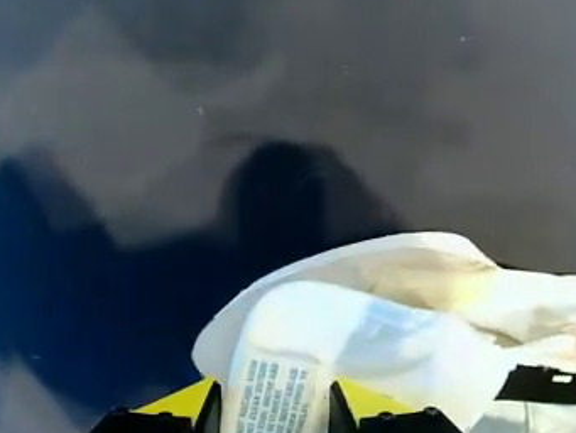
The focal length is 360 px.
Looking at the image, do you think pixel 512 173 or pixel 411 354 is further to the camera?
pixel 512 173

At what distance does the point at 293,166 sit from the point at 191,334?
9.8 centimetres

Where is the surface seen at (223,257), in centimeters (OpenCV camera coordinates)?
(-3.1, 2.0, 17.0)

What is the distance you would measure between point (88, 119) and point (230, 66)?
0.08 metres

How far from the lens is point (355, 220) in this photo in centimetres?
17.4

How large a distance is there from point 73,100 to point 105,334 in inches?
5.04

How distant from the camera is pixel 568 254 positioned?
0.609 feet

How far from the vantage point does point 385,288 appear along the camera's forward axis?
0.16 meters

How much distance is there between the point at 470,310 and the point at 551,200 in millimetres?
97

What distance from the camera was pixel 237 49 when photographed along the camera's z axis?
16.7cm

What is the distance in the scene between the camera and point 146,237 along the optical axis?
0.17 meters

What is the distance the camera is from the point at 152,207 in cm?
16.7

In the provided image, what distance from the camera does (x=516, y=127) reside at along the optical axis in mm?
180

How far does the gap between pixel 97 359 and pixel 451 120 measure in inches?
9.26

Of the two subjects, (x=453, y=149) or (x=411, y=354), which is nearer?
(x=411, y=354)

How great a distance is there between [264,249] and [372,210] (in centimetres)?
5.7

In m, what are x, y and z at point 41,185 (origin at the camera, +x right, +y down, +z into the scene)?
(-0.134, -0.020, 0.161)

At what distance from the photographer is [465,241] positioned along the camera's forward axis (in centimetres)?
16.7

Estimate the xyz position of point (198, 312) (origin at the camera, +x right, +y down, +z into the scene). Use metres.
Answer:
(-0.045, 0.047, 0.170)

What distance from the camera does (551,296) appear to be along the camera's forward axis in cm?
16.4

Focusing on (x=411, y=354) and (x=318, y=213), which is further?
(x=318, y=213)
